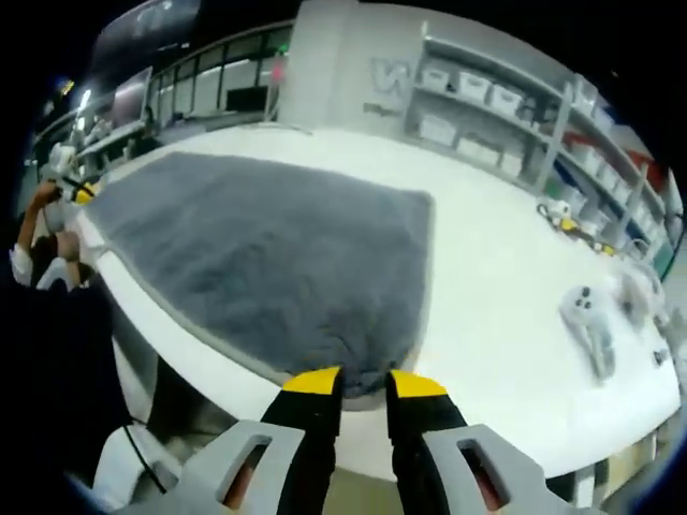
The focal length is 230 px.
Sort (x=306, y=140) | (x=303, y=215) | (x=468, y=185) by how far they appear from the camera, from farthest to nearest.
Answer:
(x=306, y=140) > (x=468, y=185) > (x=303, y=215)

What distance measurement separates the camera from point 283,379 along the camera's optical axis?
110mm

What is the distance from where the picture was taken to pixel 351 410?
10.5 centimetres

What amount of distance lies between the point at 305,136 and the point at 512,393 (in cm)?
87.3

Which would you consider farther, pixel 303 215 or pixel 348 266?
pixel 303 215

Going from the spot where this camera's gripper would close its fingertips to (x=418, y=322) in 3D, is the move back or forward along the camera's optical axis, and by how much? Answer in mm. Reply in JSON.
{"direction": "forward", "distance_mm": 32}

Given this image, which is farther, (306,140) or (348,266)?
(306,140)

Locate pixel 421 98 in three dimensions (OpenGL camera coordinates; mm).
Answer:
(721, 1920, -1985)

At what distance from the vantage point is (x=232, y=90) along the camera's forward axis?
2320 millimetres

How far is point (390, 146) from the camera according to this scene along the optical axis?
800 mm

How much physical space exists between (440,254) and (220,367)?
0.231 m

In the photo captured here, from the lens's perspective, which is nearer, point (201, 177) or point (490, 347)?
point (490, 347)

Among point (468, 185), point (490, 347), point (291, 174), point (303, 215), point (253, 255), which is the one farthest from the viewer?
point (468, 185)

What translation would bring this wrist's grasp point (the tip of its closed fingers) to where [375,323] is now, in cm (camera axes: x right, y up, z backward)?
(0.1, 1.7, -2.3)

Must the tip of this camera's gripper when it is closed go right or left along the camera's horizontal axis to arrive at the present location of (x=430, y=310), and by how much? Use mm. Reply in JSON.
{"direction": "right", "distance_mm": 48}

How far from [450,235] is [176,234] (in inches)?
12.99

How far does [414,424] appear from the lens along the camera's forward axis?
6.2cm

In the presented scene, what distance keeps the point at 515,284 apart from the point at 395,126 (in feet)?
8.894

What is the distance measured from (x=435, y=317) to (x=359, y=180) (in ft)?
0.857

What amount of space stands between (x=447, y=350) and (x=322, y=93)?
2.913 metres

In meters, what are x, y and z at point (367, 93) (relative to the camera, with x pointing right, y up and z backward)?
(0.119, 2.075, -2.142)

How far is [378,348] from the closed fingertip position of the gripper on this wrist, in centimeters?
1.0

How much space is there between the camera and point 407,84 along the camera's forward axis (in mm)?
1952

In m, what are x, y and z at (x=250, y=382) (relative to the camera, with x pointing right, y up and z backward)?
(-0.059, -0.064, -0.105)

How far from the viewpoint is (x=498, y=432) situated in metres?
0.097

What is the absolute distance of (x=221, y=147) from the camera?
50.6cm

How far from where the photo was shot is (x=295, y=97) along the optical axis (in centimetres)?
215.8
